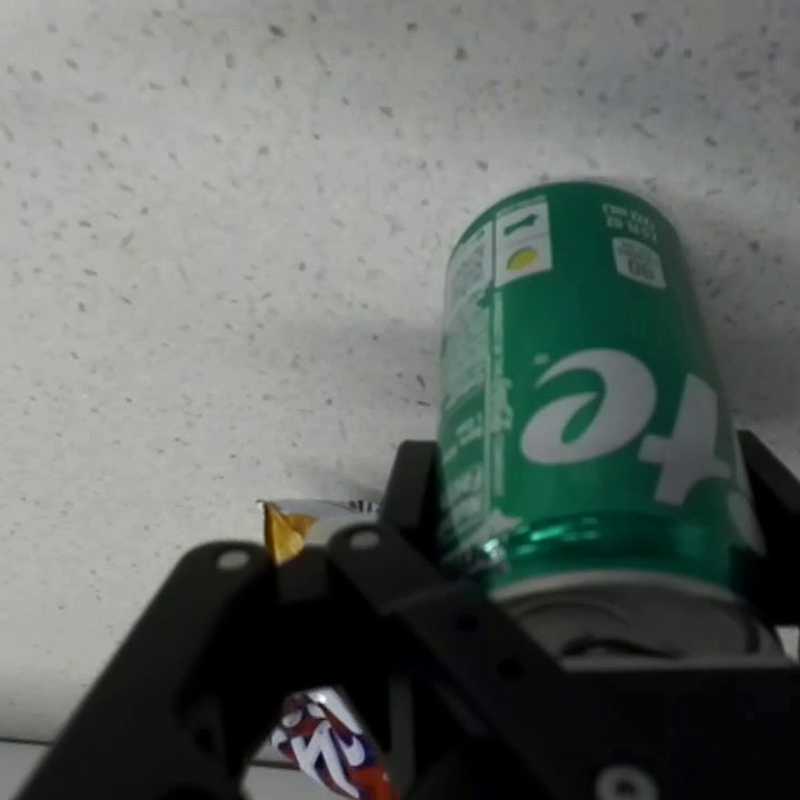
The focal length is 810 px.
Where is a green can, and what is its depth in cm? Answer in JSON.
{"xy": [601, 535], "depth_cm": 12.3}
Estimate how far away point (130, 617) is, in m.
0.347
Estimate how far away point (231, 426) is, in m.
0.257
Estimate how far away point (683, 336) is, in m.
0.155
